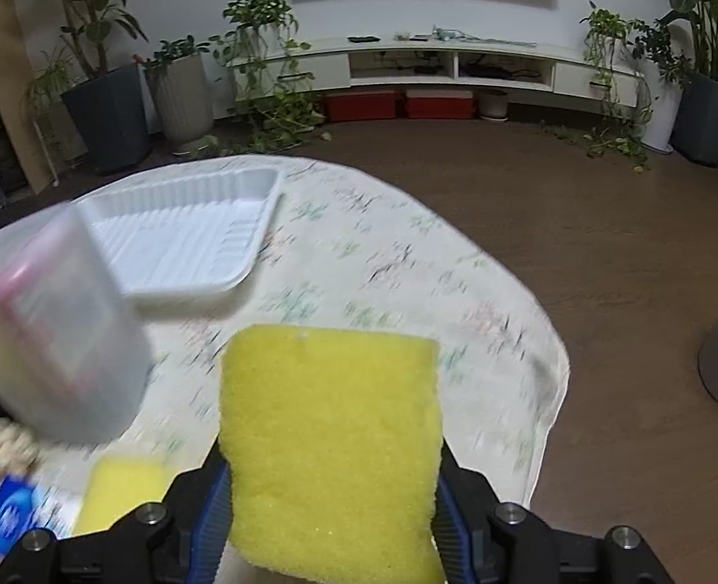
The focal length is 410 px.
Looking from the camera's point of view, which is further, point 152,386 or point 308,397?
point 152,386

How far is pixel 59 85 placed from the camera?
1540mm

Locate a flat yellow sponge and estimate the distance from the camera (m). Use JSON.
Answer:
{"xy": [331, 457], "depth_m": 0.088}

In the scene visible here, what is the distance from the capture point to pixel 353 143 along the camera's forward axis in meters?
1.70

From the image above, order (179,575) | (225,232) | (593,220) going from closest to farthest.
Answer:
(179,575), (225,232), (593,220)

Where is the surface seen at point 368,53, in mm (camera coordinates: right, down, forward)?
(63, -1165, 1764)

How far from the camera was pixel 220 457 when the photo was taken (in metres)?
0.09

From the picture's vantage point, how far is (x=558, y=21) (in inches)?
64.36

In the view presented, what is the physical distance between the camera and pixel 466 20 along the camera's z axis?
169.9 cm

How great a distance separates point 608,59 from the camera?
1.50 metres

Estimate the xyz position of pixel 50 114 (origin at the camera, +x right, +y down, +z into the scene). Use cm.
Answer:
(-174.7, -110.2, 172.2)

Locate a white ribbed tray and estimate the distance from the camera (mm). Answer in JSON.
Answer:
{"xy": [187, 233], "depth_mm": 377}

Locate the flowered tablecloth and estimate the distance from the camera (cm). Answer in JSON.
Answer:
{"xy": [394, 269], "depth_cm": 31.2}

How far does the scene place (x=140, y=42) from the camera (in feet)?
5.13

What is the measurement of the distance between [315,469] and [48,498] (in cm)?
18.1

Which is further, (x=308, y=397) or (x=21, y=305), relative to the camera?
(x=21, y=305)

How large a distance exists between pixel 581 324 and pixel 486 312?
0.76 metres

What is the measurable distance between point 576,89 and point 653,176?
544 millimetres

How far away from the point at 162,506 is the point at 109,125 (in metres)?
2.13

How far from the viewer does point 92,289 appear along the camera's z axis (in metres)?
0.20

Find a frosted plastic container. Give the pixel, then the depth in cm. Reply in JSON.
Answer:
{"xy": [50, 336], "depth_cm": 16.2}
